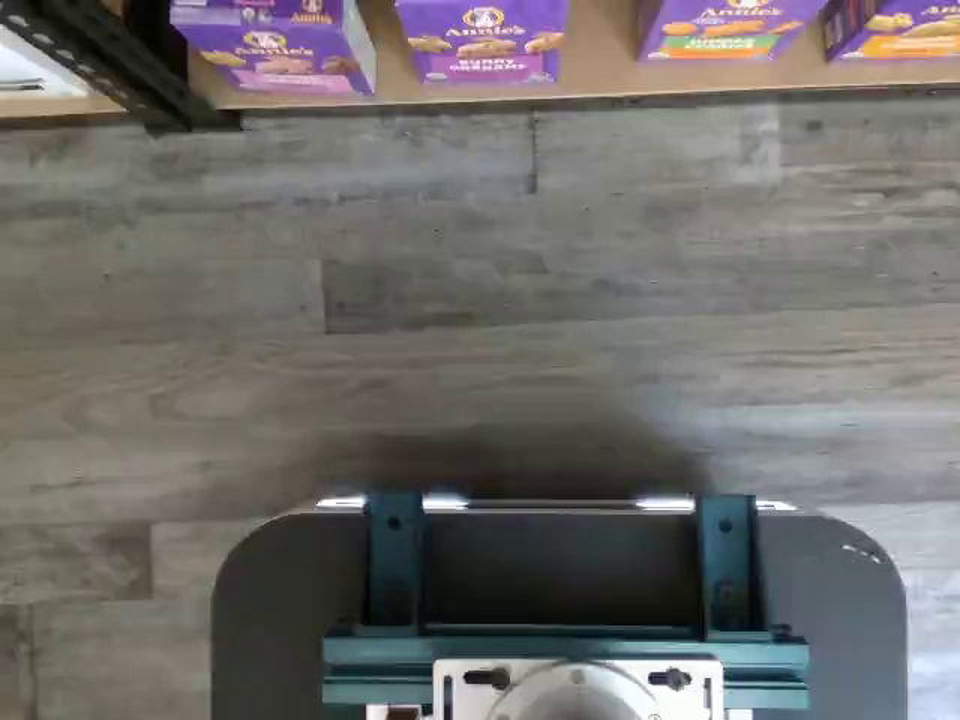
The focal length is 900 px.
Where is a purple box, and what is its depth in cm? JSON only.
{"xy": [269, 44], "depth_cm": 76.6}
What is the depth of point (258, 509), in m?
0.994
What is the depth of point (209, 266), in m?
0.999
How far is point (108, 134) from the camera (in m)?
1.005
